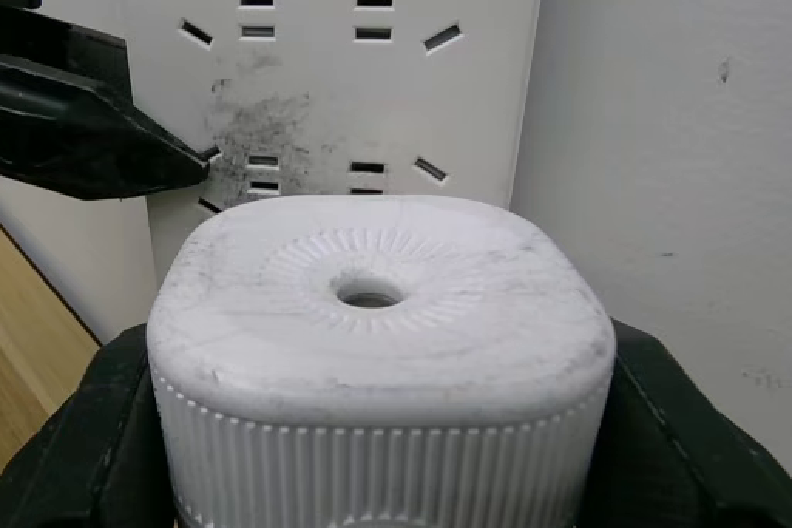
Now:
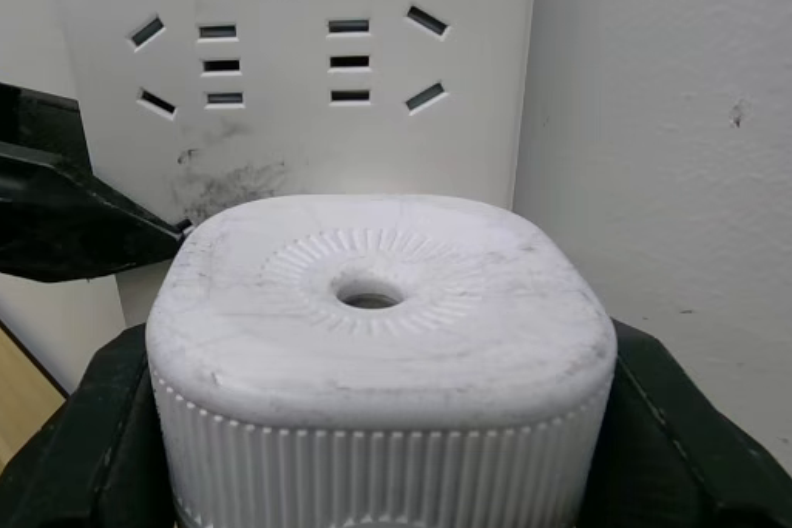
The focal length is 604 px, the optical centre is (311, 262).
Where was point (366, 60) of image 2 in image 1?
[390, 0]
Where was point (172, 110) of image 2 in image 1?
[209, 40]
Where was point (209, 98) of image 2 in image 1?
[243, 30]
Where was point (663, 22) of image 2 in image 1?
out of view
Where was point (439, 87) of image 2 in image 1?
[455, 28]
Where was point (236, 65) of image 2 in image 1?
[271, 0]
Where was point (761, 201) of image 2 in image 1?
[740, 152]
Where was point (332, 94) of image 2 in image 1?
[356, 32]
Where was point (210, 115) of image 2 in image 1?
[243, 46]
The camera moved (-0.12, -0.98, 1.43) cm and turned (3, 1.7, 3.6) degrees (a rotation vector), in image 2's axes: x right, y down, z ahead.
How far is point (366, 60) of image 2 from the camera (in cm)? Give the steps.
Same point in image 1: (390, 0)
Lens distortion: small
Without the rotation = (390, 0) rotated by (-3, -1.7, -3.6) degrees = (355, 34)
Disparity in y = 34 - 60 = -26 px
Pixels from centre = 34 - 262 = -228 px
Depth = (focal length · move down - pixels from centre · move ahead) / disparity = (604 · (-0.98) - (-228) · 1.43) / (-26) = (-591.92 - (-326.04)) / (-26) = -265.88 / (-26) = 10.2 cm
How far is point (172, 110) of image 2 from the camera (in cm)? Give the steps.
Same point in image 1: (209, 40)
Lens distortion: small
Without the rotation = (209, 40) rotated by (-3, -1.7, -3.6) degrees = (180, 81)
Disparity in y = 81 - 110 = -29 px
Pixels from centre = 81 - 262 = -181 px
Depth = (focal length · move down - pixels from centre · move ahead) / disparity = (604 · (-0.98) - (-181) · 1.43) / (-29) = (-591.92 - (-258.83)) / (-29) = -333.09 / (-29) = 11.5 cm
